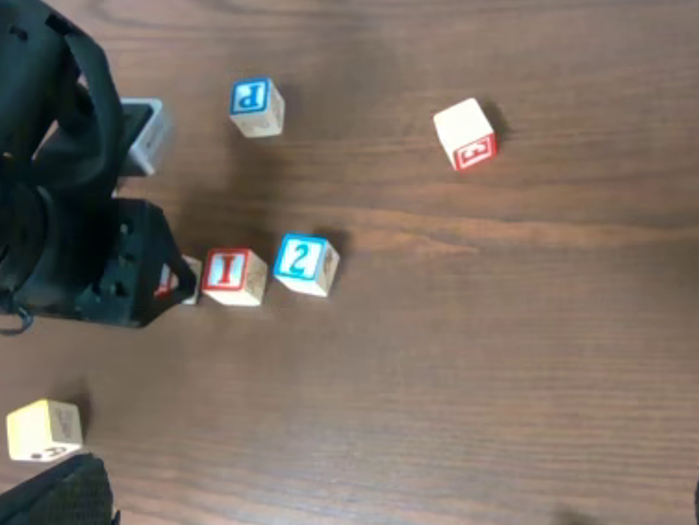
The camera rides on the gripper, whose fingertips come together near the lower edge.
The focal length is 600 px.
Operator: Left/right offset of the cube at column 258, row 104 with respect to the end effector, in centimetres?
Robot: Approximately 10.0 cm to the left.
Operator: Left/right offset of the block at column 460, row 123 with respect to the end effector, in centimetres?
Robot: Approximately 4.1 cm to the right.
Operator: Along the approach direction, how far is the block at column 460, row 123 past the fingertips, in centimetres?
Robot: 32.8 cm along the approach axis.
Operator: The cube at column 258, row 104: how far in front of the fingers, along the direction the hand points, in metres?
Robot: Around 0.369 m to go.
